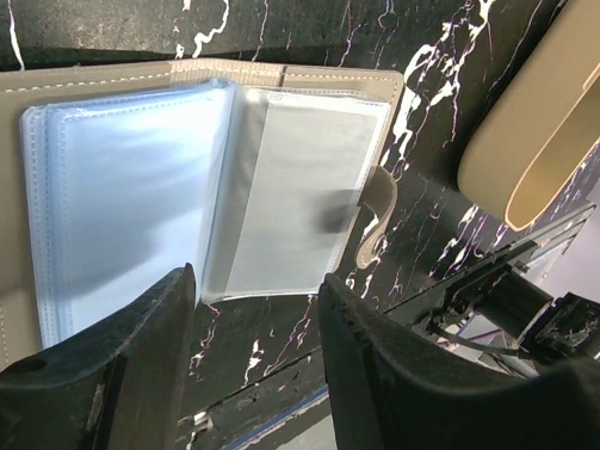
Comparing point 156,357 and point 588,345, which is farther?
point 588,345

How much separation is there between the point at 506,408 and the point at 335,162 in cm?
15.2

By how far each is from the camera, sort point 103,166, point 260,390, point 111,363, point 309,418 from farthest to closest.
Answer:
1. point 309,418
2. point 260,390
3. point 103,166
4. point 111,363

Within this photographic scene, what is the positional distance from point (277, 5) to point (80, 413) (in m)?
0.14

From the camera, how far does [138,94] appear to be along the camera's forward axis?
0.413ft

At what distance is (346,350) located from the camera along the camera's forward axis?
98mm

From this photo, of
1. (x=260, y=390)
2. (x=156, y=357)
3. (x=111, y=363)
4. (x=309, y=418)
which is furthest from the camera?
(x=309, y=418)

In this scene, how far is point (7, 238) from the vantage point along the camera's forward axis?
0.12 m

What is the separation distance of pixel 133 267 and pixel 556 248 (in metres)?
0.73

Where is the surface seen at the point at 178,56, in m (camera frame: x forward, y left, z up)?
(0.140, 0.037, 0.052)

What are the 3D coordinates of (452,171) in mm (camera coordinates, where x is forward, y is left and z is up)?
(326, -103, 36)

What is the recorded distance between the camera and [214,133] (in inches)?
5.77

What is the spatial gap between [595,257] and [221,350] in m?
0.70

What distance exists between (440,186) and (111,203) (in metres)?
0.24

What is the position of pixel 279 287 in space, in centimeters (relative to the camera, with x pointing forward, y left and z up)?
(21.5, 1.0, -2.8)

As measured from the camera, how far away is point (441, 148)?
29.5cm

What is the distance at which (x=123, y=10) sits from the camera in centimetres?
12.1

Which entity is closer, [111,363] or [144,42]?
[111,363]

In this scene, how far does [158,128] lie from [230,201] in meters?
0.05

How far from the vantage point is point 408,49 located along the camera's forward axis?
0.21 m

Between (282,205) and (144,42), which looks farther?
(282,205)

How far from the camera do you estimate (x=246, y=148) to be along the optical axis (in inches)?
6.37

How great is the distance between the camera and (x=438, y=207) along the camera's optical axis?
344mm
